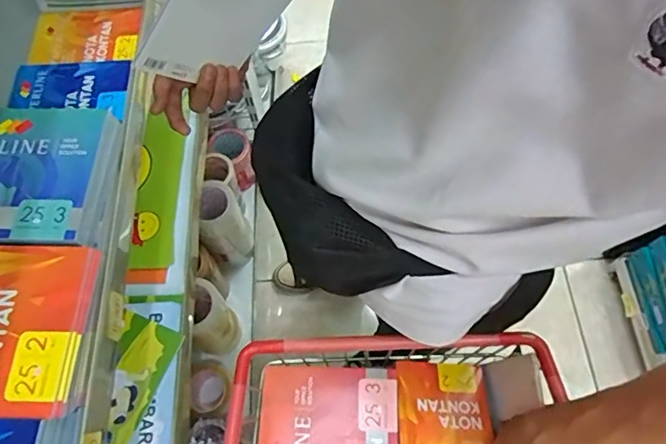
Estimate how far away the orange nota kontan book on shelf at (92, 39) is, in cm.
72.8
